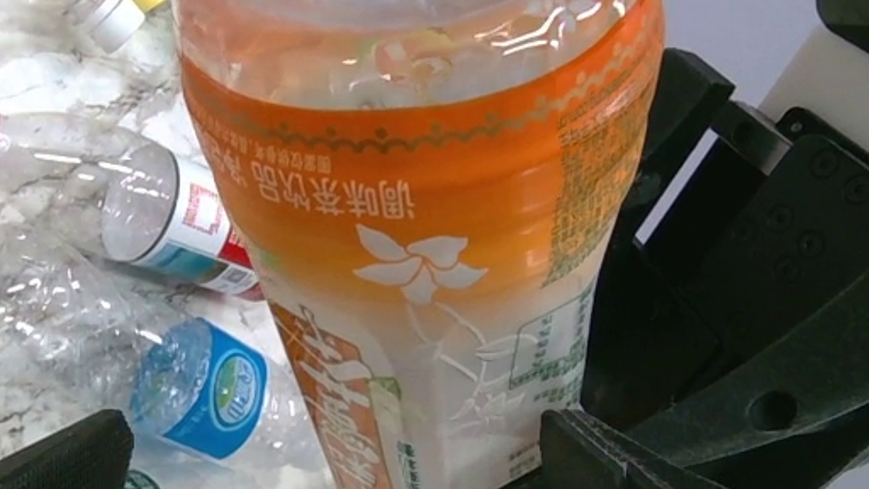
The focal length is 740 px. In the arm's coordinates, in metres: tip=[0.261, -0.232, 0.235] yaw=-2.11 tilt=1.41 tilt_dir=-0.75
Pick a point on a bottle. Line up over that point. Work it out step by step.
Bottle: at (136, 211)
Going straight down, the gripper lands at: (334, 423)
Error right in the picture ≈ 0.061 m (as if seen from straight overhead; perspective puts the point's pixel left of the landing spot)
Error up in the picture ≈ 0.163 m
Picture right, in the arm's axes = (cos(yaw), sin(yaw)) = (cos(-2.11), sin(-2.11)) = (-0.513, -0.858)
Picture up, in the arm's axes = (-sin(yaw), cos(yaw)) = (0.858, -0.513)
Move = error right × picture right + error up × picture up = 0.061 × (-0.513, -0.858) + 0.163 × (0.858, -0.513) = (0.109, -0.136) m
New position = tip + move = (0.261, -0.232) + (0.109, -0.136) = (0.370, -0.368) m
Distance to move = √(0.109² + (-0.136)²) = 0.174 m
Lined up already (within 0.02 m)? 0.174 ≥ 0.02, so no
